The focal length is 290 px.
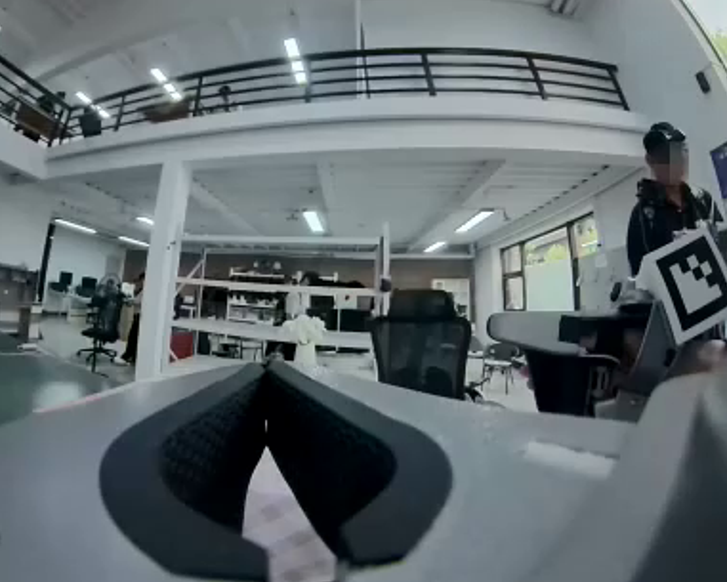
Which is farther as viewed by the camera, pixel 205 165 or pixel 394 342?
pixel 205 165

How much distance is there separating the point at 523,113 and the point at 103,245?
295.48 inches

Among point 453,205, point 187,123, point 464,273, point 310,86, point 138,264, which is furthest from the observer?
point 464,273

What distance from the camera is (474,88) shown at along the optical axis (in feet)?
8.241

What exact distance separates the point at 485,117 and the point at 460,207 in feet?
6.008

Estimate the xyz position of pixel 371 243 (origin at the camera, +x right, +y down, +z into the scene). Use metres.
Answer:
(0.069, -0.383, 2.393)

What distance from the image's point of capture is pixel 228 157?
88.84 inches

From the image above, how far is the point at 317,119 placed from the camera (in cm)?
219.3

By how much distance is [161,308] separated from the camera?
2204 mm

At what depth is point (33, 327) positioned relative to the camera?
285.0 cm

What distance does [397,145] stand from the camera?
90.48 inches

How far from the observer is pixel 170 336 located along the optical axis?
7.842 ft

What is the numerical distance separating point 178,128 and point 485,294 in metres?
6.338

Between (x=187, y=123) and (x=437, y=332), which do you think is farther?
(x=187, y=123)

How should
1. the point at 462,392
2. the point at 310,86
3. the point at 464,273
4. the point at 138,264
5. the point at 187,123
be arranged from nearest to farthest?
1. the point at 462,392
2. the point at 187,123
3. the point at 310,86
4. the point at 138,264
5. the point at 464,273

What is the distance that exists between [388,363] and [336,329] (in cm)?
164.7

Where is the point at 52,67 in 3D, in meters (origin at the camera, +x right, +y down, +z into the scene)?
(-5.537, -3.942, 2.132)

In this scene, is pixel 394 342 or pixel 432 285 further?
pixel 432 285

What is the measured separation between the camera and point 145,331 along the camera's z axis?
2178 mm

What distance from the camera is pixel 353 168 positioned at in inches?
125.73

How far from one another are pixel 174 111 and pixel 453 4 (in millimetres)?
4037

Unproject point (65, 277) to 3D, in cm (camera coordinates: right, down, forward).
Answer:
(-622.6, 13.3, 411.0)

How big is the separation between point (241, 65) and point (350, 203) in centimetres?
248.6
